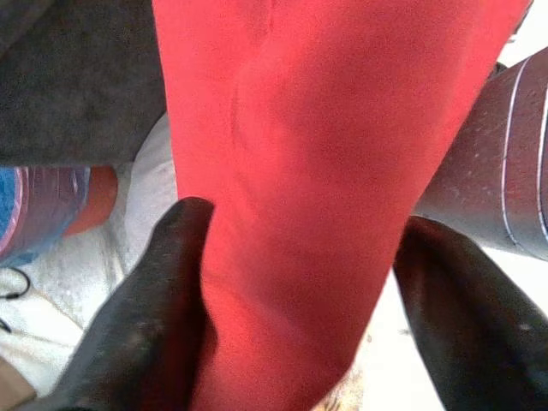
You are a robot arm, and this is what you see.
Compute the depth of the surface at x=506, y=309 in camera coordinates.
59 mm.
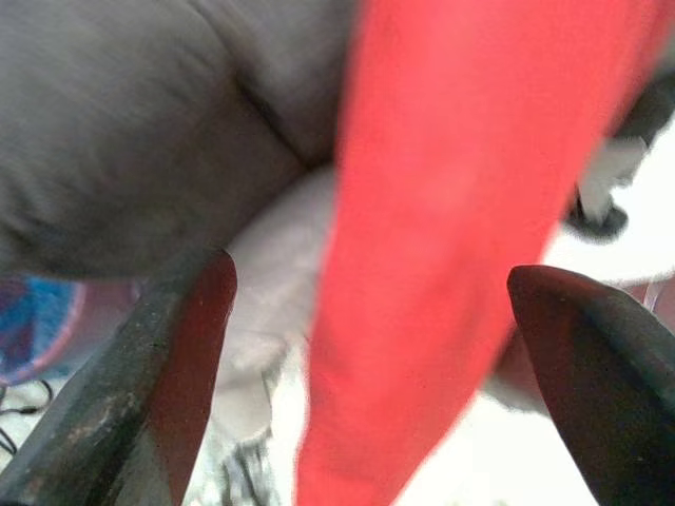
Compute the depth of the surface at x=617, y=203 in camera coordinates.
660 mm.
